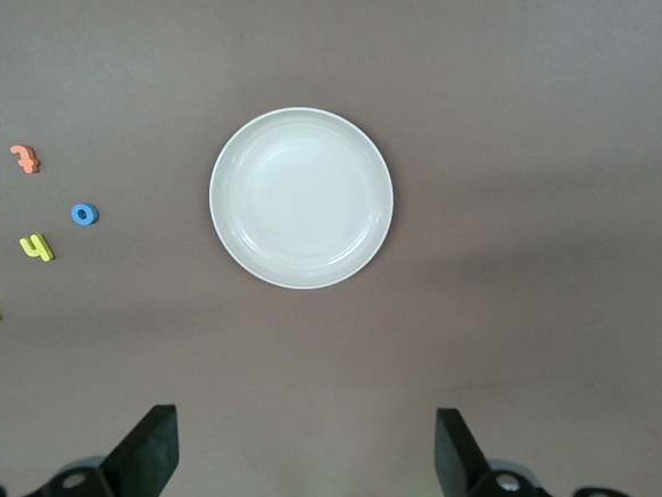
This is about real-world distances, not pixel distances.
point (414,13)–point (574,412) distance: 0.536 m
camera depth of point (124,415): 0.598 m
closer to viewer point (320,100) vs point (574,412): Point (320,100)
